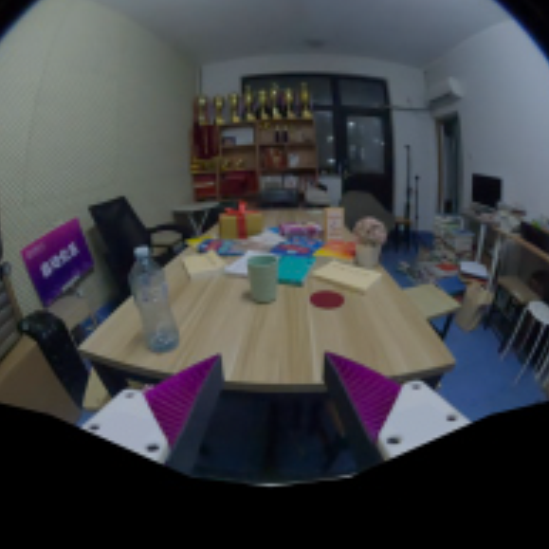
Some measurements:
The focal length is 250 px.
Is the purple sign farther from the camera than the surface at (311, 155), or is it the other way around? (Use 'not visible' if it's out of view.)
the surface at (311, 155)
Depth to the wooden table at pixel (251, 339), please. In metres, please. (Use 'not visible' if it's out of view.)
0.50m
